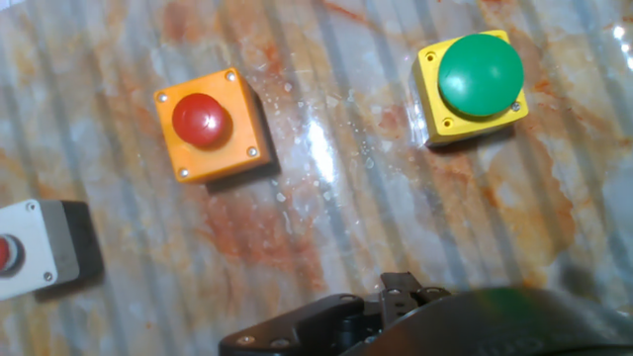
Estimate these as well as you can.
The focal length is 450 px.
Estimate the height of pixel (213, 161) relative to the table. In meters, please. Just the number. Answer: 0.065
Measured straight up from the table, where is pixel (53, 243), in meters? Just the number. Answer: 0.063
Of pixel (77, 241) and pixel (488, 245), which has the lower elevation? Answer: pixel (488, 245)
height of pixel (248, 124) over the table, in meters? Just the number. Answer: 0.065
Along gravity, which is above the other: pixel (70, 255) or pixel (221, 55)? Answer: pixel (70, 255)
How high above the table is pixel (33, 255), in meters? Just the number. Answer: 0.069
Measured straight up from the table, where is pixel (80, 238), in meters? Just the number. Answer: 0.024
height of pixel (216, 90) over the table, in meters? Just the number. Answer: 0.065
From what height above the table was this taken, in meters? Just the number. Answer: 0.414
